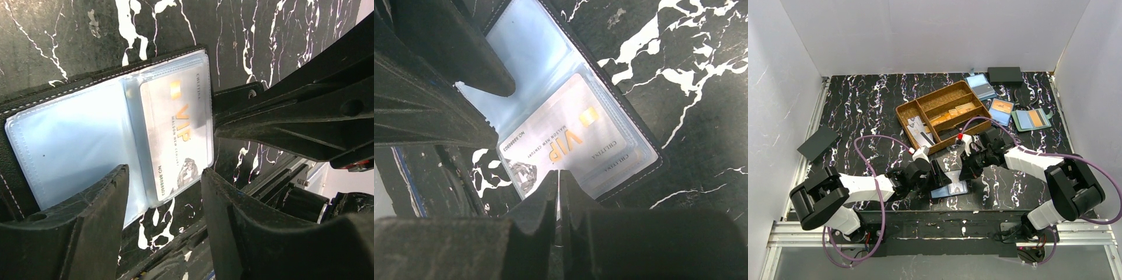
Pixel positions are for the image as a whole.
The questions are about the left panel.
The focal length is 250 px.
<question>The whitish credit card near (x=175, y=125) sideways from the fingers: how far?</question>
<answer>0.8cm to the right.</answer>
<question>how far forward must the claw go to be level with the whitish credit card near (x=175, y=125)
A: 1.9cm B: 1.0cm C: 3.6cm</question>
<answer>C</answer>
